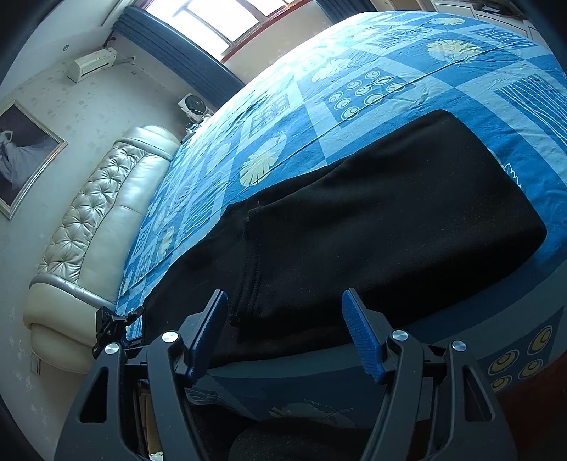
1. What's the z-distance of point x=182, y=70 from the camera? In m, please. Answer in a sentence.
Point x=182, y=70 has a depth from the camera of 2.00 m.
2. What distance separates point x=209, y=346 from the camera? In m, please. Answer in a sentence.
The depth of point x=209, y=346 is 0.09 m.
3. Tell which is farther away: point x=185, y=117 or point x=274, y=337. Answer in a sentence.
From the camera's viewpoint, the farther of point x=185, y=117 and point x=274, y=337 is point x=185, y=117.
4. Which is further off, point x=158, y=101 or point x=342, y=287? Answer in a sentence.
Out of point x=158, y=101 and point x=342, y=287, the one further from the camera is point x=158, y=101.
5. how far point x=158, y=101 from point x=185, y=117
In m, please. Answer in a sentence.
A string stretched from point x=158, y=101 to point x=185, y=117 would measure 0.47 m.
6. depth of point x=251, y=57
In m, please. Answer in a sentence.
The camera is separated from point x=251, y=57 by 2.16 m.
